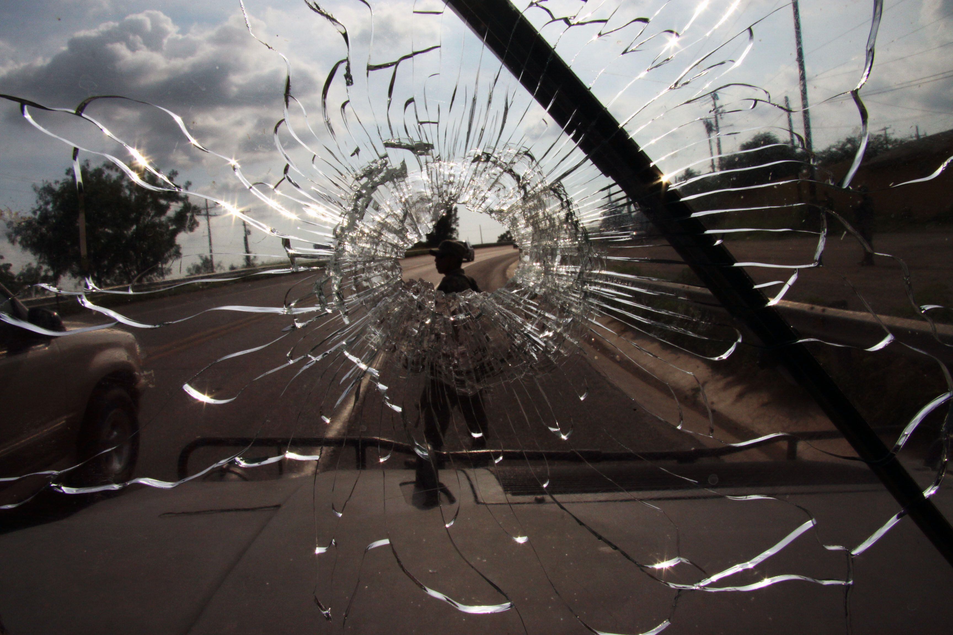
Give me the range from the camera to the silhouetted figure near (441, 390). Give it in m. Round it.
About 3.96 m.
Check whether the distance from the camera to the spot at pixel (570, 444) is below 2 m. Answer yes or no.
No.
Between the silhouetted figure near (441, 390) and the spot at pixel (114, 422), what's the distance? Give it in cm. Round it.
About 187 cm.
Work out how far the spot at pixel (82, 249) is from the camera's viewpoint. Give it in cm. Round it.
About 305 cm.
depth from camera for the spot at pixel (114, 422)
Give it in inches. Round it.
About 121 in.
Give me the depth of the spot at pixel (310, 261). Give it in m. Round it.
About 3.88 m.
